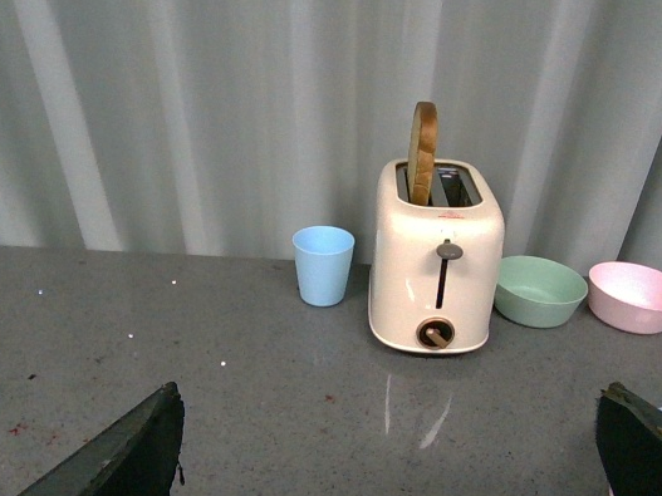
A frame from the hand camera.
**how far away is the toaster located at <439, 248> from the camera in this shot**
about 47.0 centimetres

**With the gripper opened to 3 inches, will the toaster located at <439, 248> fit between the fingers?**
no

